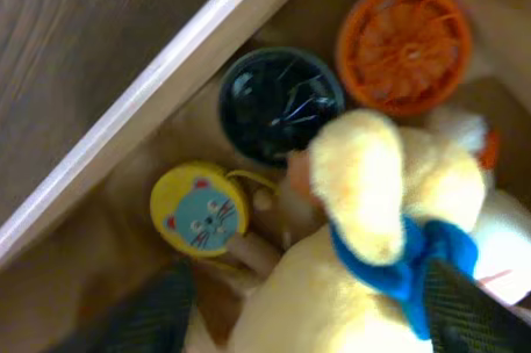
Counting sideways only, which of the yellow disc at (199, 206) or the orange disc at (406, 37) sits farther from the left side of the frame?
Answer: the orange disc
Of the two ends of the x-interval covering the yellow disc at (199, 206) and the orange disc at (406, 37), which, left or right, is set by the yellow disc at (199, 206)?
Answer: left
